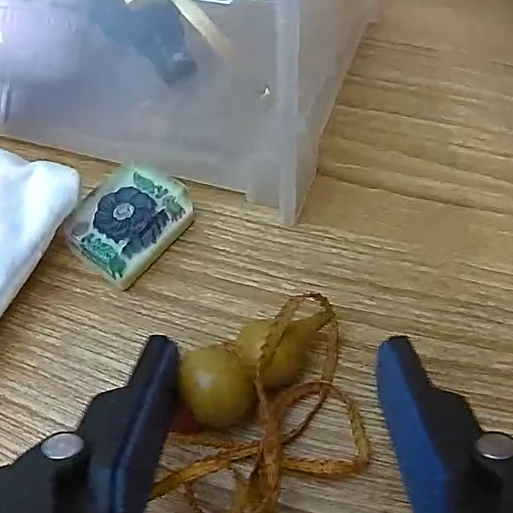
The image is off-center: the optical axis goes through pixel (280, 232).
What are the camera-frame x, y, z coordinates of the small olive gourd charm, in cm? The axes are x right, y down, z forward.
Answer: [-1.1, 3.6, 10.8]
